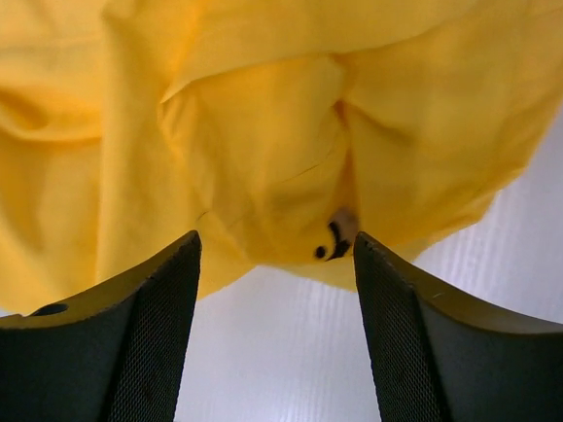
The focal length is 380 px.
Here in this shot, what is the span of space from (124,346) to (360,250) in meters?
0.090

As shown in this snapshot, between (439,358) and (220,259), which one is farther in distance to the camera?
(220,259)

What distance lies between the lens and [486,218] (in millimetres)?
211

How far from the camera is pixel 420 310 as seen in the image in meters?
0.084

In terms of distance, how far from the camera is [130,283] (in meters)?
0.098

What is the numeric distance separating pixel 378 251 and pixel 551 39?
0.502ft

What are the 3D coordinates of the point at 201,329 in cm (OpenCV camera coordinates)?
(-5.7, 8.5, 27.4)

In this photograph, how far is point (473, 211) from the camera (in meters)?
0.210

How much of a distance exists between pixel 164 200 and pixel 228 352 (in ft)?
0.402

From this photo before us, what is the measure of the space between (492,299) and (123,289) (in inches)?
7.99

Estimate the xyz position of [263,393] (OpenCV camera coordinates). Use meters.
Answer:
(-0.013, 0.128, 0.266)

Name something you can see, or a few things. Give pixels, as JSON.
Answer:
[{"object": "yellow shorts", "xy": [253, 108]}, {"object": "small dark label", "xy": [335, 242]}]

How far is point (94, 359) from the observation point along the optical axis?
67mm

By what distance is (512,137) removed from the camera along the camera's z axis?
0.650 feet

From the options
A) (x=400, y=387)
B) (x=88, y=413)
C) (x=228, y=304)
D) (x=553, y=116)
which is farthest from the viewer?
(x=228, y=304)

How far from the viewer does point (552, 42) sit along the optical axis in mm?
187

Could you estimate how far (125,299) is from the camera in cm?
8.3

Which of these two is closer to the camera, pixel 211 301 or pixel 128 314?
pixel 128 314
